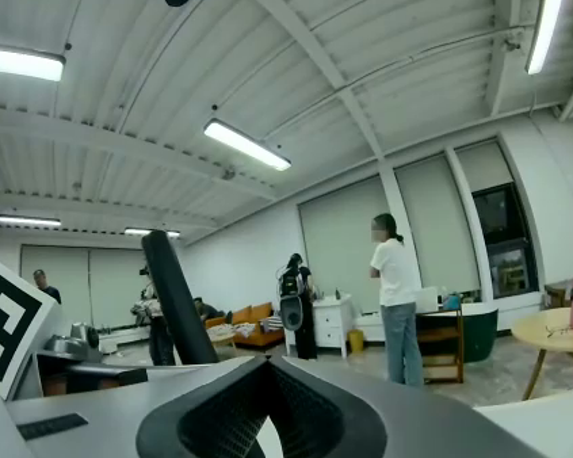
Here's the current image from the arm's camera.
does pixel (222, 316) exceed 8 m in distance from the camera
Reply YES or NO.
NO.

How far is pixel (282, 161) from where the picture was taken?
Roughly 2.36 m.

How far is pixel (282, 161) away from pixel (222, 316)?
Straight line: 3.52 m.

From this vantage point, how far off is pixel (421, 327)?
1.67 m.

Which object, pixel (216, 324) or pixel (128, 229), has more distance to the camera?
Pixel (216, 324) is the more distant one.

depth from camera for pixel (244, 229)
I'd estimate 4.20 m.

